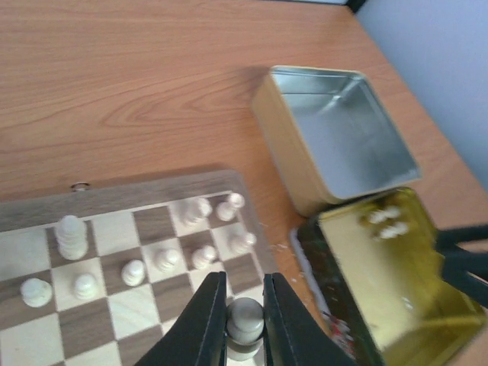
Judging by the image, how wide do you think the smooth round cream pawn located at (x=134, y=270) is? Approximately 0.7 inches.
